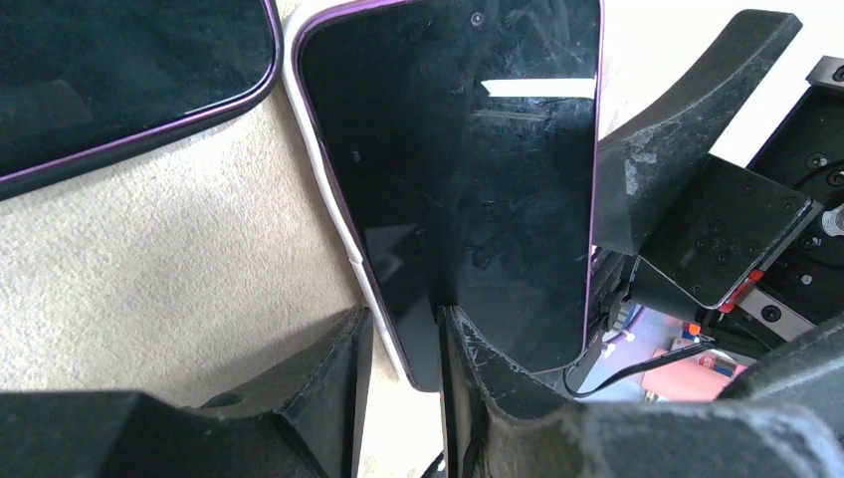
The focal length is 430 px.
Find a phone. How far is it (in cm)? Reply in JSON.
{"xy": [444, 87], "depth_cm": 11.5}
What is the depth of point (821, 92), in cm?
15.3
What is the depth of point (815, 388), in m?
0.08
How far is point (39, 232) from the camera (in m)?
0.08
